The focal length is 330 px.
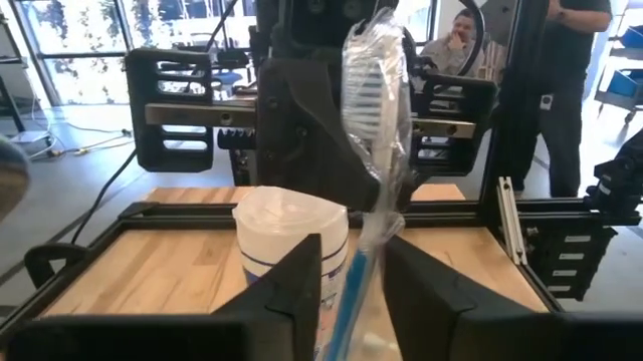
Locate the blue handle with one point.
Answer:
[352, 292]

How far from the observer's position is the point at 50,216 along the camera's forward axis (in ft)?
8.01

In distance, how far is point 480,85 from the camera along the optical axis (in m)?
0.18

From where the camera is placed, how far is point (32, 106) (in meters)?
4.09

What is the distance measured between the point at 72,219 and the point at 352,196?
2.98 meters

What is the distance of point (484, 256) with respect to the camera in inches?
21.66

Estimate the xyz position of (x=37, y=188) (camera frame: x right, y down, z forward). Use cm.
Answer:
(-256.9, 4.0, 288.9)

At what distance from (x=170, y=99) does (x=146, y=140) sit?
24mm

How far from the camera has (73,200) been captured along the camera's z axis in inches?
104.78

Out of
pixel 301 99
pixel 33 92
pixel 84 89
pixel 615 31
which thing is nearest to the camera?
pixel 301 99

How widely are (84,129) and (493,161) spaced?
4.98 metres

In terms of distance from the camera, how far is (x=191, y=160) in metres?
0.17

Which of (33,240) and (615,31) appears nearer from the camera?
(33,240)

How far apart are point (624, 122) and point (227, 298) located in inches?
187.74

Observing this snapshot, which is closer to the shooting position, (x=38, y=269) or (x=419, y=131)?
(x=419, y=131)

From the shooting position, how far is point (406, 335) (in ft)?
0.27

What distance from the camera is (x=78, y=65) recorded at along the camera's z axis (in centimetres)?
430.8

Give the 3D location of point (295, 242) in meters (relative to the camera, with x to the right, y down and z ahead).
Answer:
(-0.023, 0.049, 0.270)
